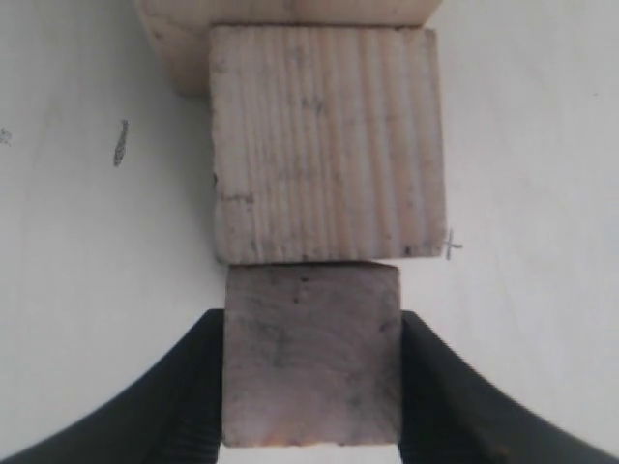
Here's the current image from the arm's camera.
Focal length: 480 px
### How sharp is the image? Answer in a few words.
Slightly soft and blurry.

### Teleop here, how wide is the smallest cube at (311, 372) so I can set the jaws, in mm? No need to be exact. Reply in plain English.
35 mm, roughly.

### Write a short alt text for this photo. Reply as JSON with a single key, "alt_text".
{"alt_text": "Wooden blocks in a row on a pale marked surface, with the nearest one between two dark gripper fingers."}

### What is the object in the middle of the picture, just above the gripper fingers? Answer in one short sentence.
It is a pale wooden block with visible grain lines.

